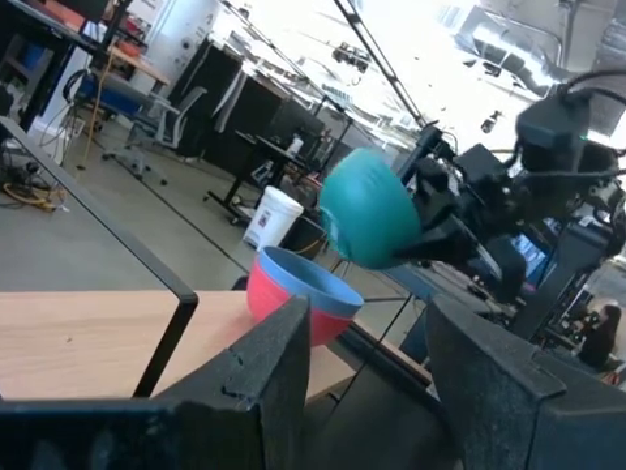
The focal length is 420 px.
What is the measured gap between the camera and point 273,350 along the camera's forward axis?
0.240 feet

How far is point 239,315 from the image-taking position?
54.4 cm

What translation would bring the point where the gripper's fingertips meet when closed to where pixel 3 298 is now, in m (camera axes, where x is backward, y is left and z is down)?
(-0.228, 0.257, 0.029)

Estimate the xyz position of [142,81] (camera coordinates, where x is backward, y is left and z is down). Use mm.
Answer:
(-3697, 1464, -1321)

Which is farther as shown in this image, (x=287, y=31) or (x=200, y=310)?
(x=287, y=31)

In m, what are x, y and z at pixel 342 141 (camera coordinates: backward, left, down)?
(-4.643, -0.326, -1.023)

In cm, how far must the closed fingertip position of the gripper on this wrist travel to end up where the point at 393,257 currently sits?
33.6

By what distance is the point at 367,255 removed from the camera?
42.9cm

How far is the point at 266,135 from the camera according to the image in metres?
4.12

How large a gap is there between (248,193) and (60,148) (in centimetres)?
184.8

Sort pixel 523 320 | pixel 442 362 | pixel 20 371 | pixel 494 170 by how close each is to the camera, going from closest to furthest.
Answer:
pixel 442 362, pixel 20 371, pixel 494 170, pixel 523 320

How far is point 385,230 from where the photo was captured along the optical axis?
1.372 feet

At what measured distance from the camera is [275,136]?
4213 mm

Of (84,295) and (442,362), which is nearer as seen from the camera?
(442,362)

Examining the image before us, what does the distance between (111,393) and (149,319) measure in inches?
4.76

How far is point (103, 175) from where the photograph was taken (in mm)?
3495

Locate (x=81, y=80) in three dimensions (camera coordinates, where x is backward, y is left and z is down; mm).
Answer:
(-2864, 1538, -1028)

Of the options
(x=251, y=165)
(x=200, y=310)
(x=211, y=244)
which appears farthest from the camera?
(x=251, y=165)

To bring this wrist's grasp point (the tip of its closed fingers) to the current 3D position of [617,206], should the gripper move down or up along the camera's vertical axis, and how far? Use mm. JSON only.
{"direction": "up", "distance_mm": 63}

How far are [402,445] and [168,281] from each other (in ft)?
1.59

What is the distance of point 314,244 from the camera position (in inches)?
140.70

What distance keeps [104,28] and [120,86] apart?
937mm

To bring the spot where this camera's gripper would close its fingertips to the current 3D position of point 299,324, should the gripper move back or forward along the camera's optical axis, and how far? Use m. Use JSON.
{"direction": "back", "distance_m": 0.023}

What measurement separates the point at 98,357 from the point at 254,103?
12.949 ft

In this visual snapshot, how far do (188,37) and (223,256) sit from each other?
265.4 cm

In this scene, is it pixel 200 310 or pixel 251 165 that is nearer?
pixel 200 310

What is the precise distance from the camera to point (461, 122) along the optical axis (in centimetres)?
429.3
